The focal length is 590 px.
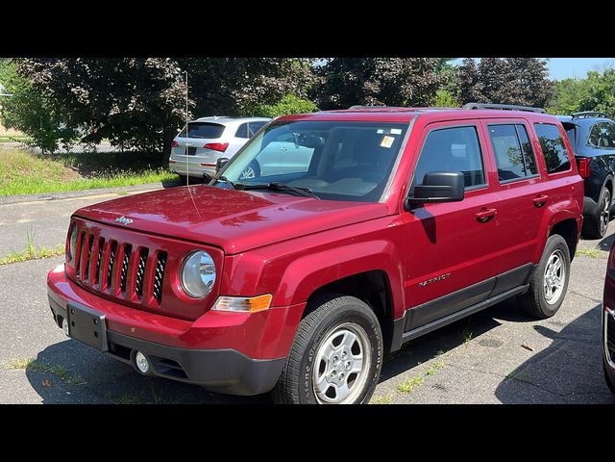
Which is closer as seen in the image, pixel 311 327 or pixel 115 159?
pixel 311 327

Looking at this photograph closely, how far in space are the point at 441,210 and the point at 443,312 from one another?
29.6 inches

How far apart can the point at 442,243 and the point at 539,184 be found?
5.35ft

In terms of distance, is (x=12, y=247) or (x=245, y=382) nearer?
(x=245, y=382)

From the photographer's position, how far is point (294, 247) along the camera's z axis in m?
3.16

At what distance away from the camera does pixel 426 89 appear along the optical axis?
25594 mm

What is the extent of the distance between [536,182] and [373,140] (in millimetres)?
1850

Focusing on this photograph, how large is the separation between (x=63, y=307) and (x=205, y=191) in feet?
4.16

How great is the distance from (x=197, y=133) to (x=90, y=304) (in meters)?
11.0

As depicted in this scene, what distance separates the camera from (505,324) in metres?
5.50

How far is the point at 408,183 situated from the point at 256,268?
143 centimetres

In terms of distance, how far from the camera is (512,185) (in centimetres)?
484

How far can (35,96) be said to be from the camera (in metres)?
17.4

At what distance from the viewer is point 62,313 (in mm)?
3594

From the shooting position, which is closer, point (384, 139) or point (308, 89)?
point (384, 139)

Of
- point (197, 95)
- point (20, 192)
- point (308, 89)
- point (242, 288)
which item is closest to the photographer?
point (242, 288)

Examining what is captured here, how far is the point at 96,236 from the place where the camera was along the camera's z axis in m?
3.57

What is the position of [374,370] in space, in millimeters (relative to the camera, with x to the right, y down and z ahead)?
(420, 874, 3699)

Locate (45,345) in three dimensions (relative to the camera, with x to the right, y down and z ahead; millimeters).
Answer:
(-2100, 913, 4715)

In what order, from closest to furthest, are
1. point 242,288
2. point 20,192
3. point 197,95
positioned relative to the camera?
1. point 242,288
2. point 20,192
3. point 197,95

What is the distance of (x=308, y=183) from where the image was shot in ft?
13.5

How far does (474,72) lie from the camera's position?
37188 millimetres

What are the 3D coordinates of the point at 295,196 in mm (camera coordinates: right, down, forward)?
(-80, -227, 3908)
